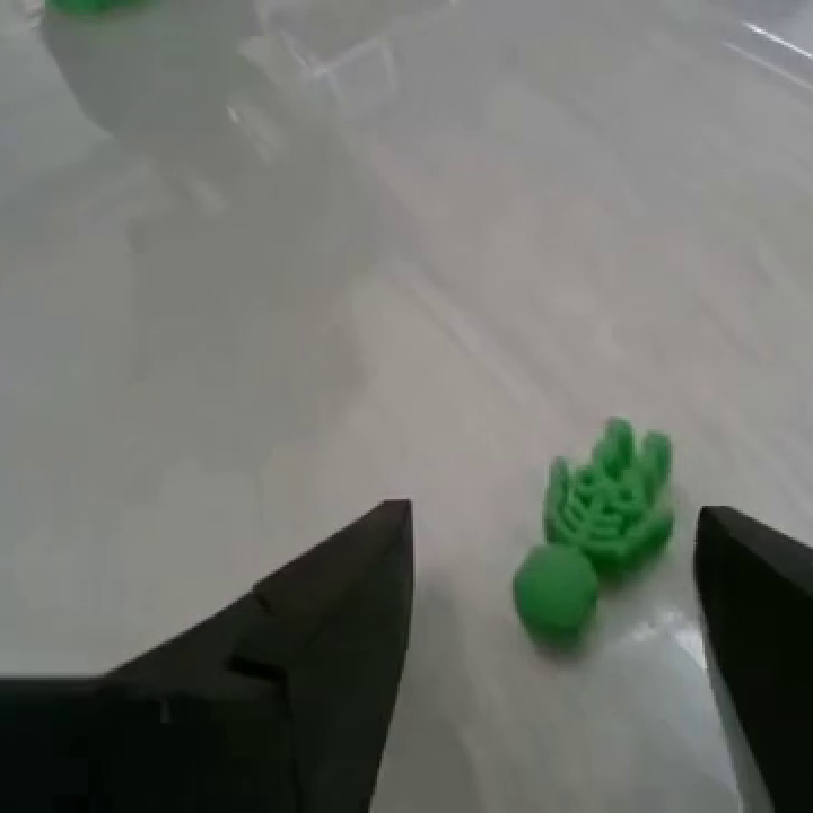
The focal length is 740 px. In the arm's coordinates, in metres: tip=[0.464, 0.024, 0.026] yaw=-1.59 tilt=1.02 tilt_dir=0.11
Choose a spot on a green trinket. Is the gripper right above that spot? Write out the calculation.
Green trinket: pixel (597, 520)
Spot straight below the gripper: (565, 557)
Error right in the image ≈ 0.006 m
Error up in the image ≈ 0.006 m
Image right, in the arm's axes = (cos(yaw), sin(yaw)) = (cos(-1.59), sin(-1.59)) = (-0.019, -1.000)
Image up, in the arm's axes = (-sin(yaw), cos(yaw)) = (1.000, -0.019)
Move = error right × image right + error up × image up = 0.006 × (-0.019, -1.000) + 0.006 × (1.000, -0.019) = (0.006, -0.006) m
Target = tip + move = (0.464, 0.024) + (0.006, -0.006) = (0.470, 0.018) m
Distance to move = √(0.006² + (-0.006)²) = 0.008 m
Lined up (within 0.02 m)? 0.008 < 0.02, so yes
